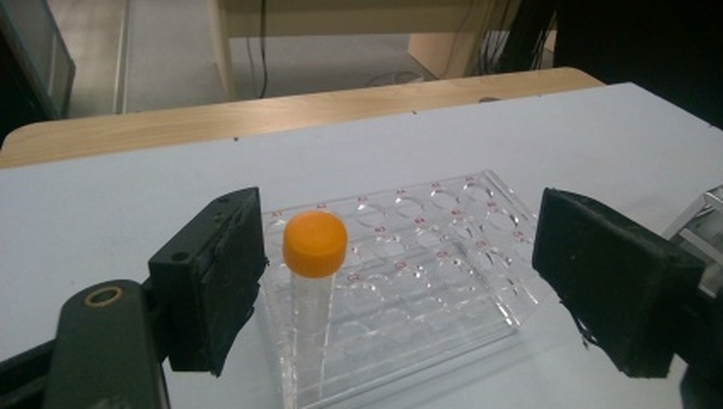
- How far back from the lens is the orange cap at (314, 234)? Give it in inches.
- About 4.7 inches.
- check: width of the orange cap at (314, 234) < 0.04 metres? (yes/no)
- Yes.
